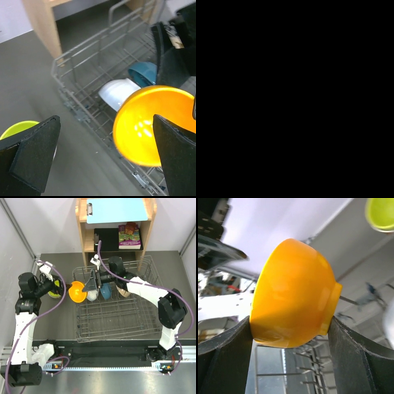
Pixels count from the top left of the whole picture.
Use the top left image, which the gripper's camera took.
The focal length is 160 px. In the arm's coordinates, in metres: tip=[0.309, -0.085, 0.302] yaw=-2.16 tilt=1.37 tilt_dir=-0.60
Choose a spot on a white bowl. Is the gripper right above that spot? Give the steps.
White bowl: pixel (118, 92)
Where the gripper would land: (100, 159)
Offset right in the image: about 0.032 m
Offset up in the image: about 0.110 m
Image right, in the arm's axes = (cos(yaw), sin(yaw)) = (cos(-2.16), sin(-2.16)) = (-0.556, -0.831)
Image up, in the arm's axes = (-sin(yaw), cos(yaw)) = (0.831, -0.556)
Move = offset right * image right + offset up * image up = 0.032 * (-0.556, -0.831) + 0.110 * (0.831, -0.556) = (0.074, -0.088) m
New position = tip + move = (0.309, -0.085) + (0.074, -0.088) = (0.383, -0.173) m
Length of the move = sqrt(0.074^2 + (-0.088)^2) = 0.115 m
Lined up (within 0.02 m)? 0.115 >= 0.02, so no
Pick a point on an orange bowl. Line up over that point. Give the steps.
Orange bowl: pixel (135, 136)
Where the gripper would land: (100, 159)
Offset right in the image: about 0.046 m
Offset up in the image: about 0.005 m
Image right, in the arm's axes = (cos(yaw), sin(yaw)) = (cos(-2.16), sin(-2.16)) = (-0.556, -0.831)
Image up, in the arm's axes = (-sin(yaw), cos(yaw)) = (0.831, -0.556)
Move = offset right * image right + offset up * image up = 0.046 * (-0.556, -0.831) + 0.005 * (0.831, -0.556) = (-0.021, -0.041) m
New position = tip + move = (0.309, -0.085) + (-0.021, -0.041) = (0.288, -0.126) m
Length of the move = sqrt((-0.021)^2 + (-0.041)^2) = 0.046 m
Lined up before moving (within 0.02 m)? 0.046 >= 0.02, so no
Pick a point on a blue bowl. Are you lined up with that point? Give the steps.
Blue bowl: pixel (143, 73)
Where the gripper would land: (100, 159)
Offset right in the image: about 0.090 m
Offset up in the image: about 0.166 m
Image right, in the arm's axes = (cos(yaw), sin(yaw)) = (cos(-2.16), sin(-2.16)) = (-0.556, -0.831)
Image up, in the arm's axes = (-sin(yaw), cos(yaw)) = (0.831, -0.556)
Move = offset right * image right + offset up * image up = 0.090 * (-0.556, -0.831) + 0.166 * (0.831, -0.556) = (0.088, -0.167) m
New position = tip + move = (0.309, -0.085) + (0.088, -0.167) = (0.397, -0.252) m
Length of the move = sqrt(0.088^2 + (-0.167)^2) = 0.189 m
Lined up (within 0.02 m)? 0.189 >= 0.02, so no
